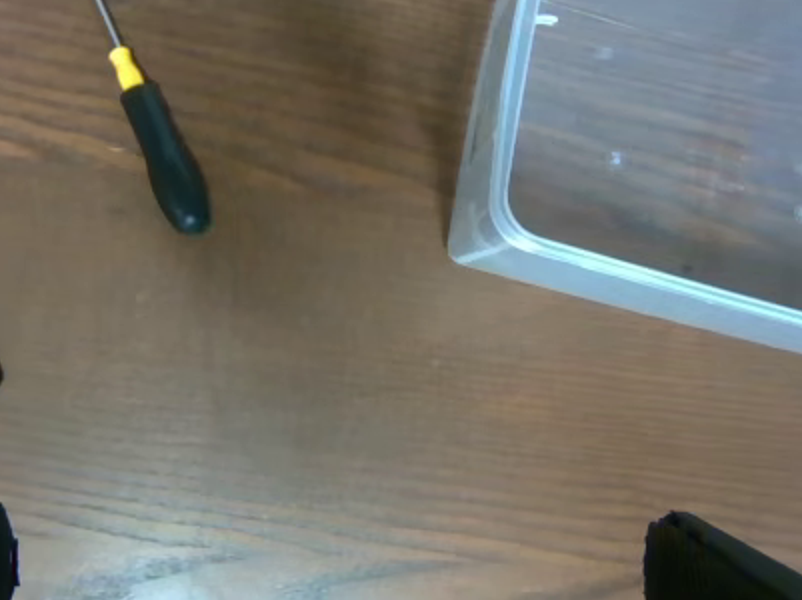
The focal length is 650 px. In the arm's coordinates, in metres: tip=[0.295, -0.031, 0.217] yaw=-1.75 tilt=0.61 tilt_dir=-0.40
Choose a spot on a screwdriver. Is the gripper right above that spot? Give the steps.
Screwdriver: at (179, 185)
Spot straight below the gripper: (259, 445)
Gap right in the image ≈ -0.042 m
Gap up in the image ≈ 0.125 m
Image right, in the arm's axes = (cos(yaw), sin(yaw)) = (cos(-1.75), sin(-1.75)) = (-0.178, -0.984)
Image up, in the arm's axes = (-sin(yaw), cos(yaw)) = (0.984, -0.178)
Move = gap right × image right + gap up × image up = -0.042 × (-0.178, -0.984) + 0.125 × (0.984, -0.178) = (0.130, 0.019) m
Goal = tip + move = (0.295, -0.031) + (0.130, 0.019) = (0.425, -0.012) m
Distance to move = √(0.130² + 0.019²) = 0.131 m
Lined up (within 0.02 m)? 0.131 ≥ 0.02, so no
